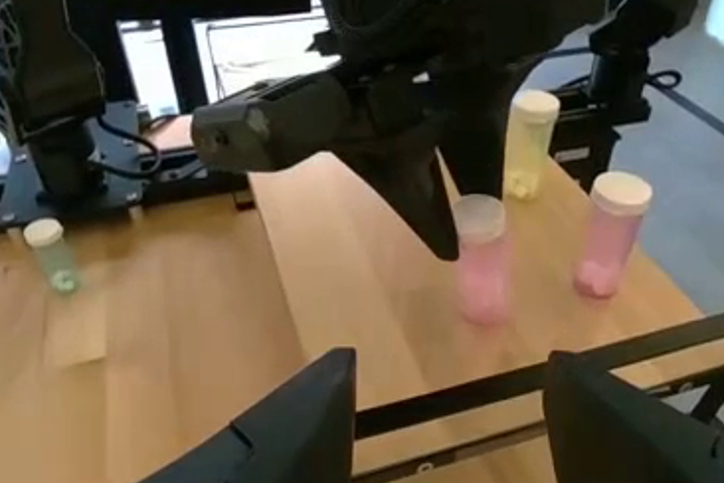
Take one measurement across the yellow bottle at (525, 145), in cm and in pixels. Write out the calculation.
True size ≈ 6.5 cm
Opposite edges: (513, 196), (539, 91)
Size in the image = sqrt((539 - 513)^2 + (196 - 91)^2) = 108 px
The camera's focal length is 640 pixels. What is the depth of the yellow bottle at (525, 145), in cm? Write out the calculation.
Depth = focal length * true size / size in the image = 640 * 6.5 / 108 = 38.5 cm
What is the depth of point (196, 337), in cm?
50.5
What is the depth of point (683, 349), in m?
0.29
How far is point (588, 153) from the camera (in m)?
0.77
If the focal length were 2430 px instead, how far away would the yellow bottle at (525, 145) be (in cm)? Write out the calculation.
Depth = focal length * true size / size in the image = 2430 * 6.5 / 108 = 146.2 cm
